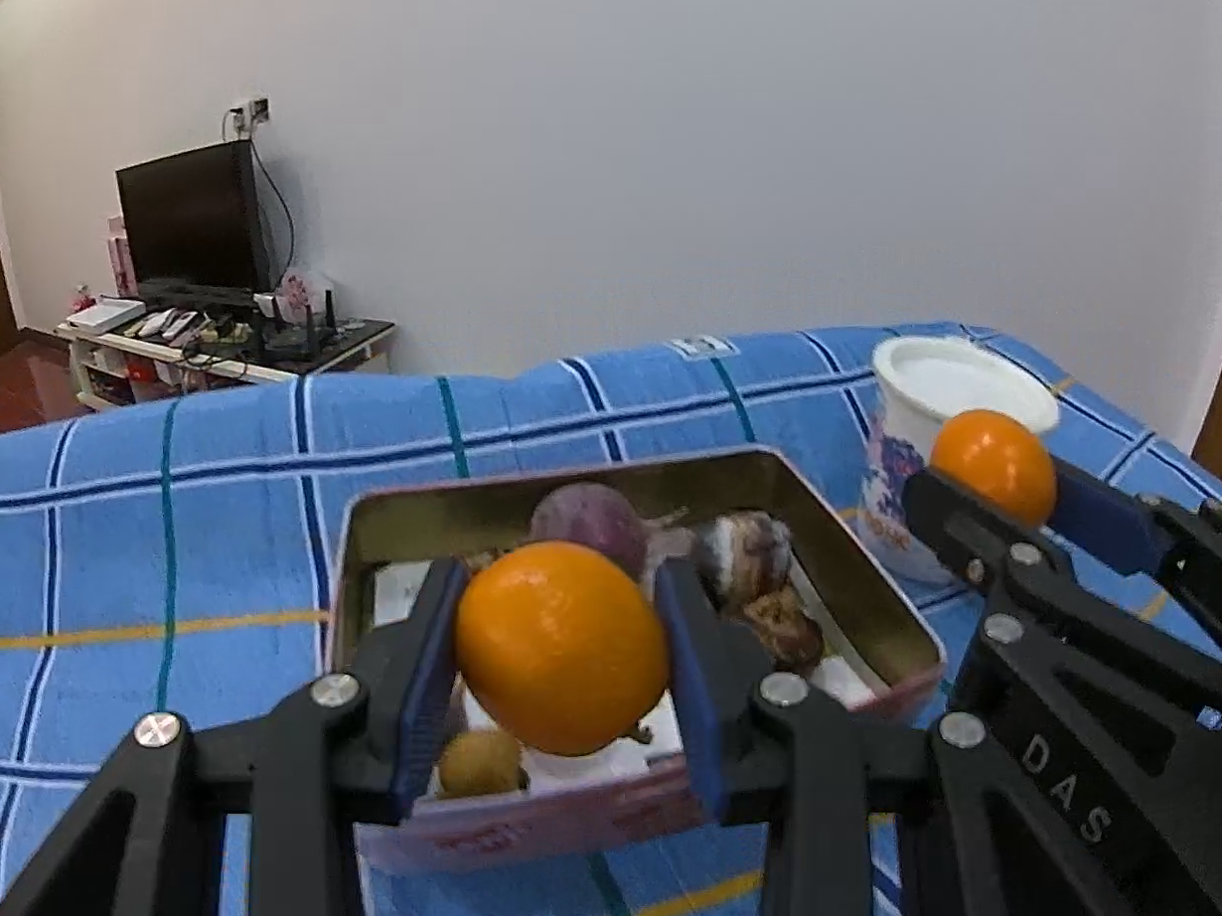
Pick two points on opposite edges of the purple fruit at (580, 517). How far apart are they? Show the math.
True size ≈ 4.6 cm
Opposite edges: (541, 502), (648, 543)
Apparent size = √((648 − 541)² + (543 − 502)²) = 115 px
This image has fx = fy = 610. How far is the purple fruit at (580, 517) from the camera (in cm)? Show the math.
Distance = focal length × true size / apparent size = 610 × 4.6 / 115 = 24.4 cm
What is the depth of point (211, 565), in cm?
25.3
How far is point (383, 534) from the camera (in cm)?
26.2
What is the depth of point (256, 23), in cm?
129.9
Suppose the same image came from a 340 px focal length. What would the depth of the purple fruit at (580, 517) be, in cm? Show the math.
Distance = focal length × true size / apparent size = 340 × 4.6 / 115 = 13.6 cm
